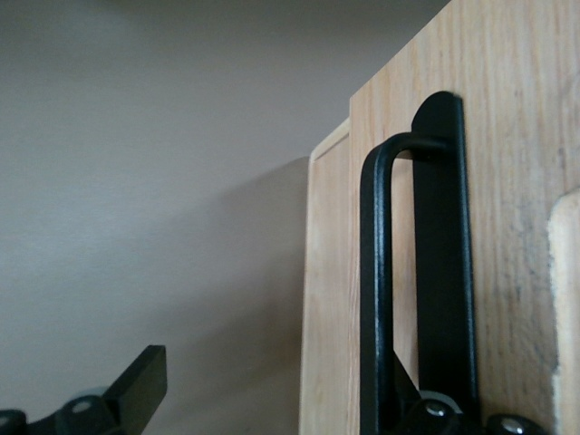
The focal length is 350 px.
the point at (28, 364) camera distance: 0.298 m
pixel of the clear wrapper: not in frame
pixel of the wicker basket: not in the image
straight-line distance the point at (553, 178) to the point at (140, 33): 0.395 m
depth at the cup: not in the image
